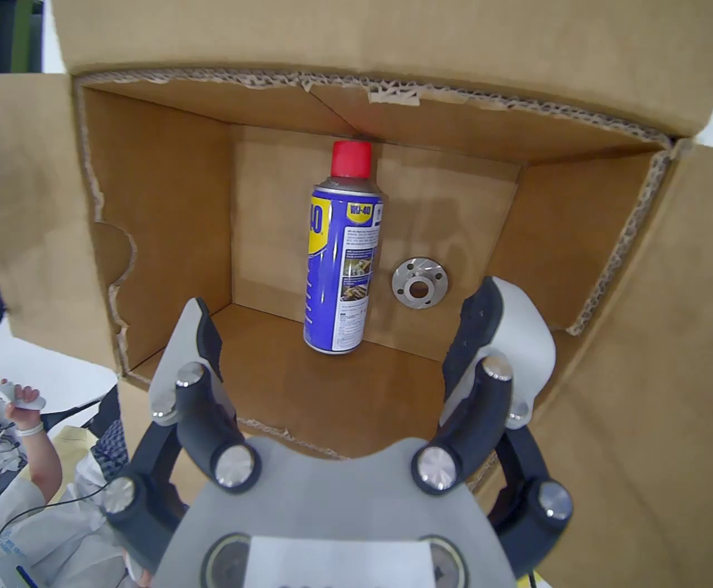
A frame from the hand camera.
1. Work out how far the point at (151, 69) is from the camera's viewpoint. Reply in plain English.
The point at (151, 69) sits about 12.5 cm away.
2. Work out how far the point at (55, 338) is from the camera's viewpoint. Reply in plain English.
The point at (55, 338) sits about 22.1 cm away.
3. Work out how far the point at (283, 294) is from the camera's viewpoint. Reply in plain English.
The point at (283, 294) sits about 33.6 cm away.
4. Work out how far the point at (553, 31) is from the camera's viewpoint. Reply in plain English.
The point at (553, 31) sits about 7.5 cm away.
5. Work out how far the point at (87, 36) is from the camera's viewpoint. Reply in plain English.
The point at (87, 36) sits about 12.0 cm away.
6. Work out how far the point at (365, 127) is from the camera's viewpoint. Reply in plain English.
The point at (365, 127) sits about 18.8 cm away.
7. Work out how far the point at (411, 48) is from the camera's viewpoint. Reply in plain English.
Its depth is about 9.0 cm.
